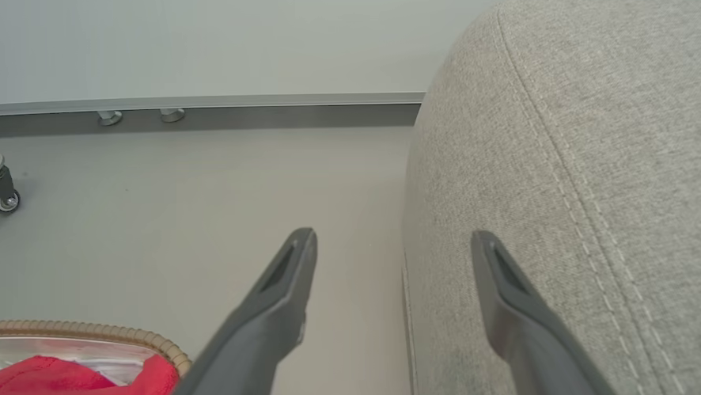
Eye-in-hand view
Question: Give me the depth of the spot at pixel (311,256). Answer in inches.
Answer: 4.0 in.

Question: checking depth order, the spot at pixel (426,292) or the spot at pixel (117,167) nearer the camera?
Answer: The spot at pixel (426,292).

Question: Say which is nearer to the lens: the spot at pixel (425,129) or the spot at pixel (32,84).
Answer: The spot at pixel (425,129).

Question: Given 12 in, is the spot at pixel (566,219) nearer the camera than that?
Answer: Yes.

Question: 17 in — is the spot at pixel (395,100) closer than that to the camera?
Answer: No.

Question: how far between the spot at pixel (395,100) and the spot at pixel (32,84)
Answer in inches.
Answer: 21.0 in.

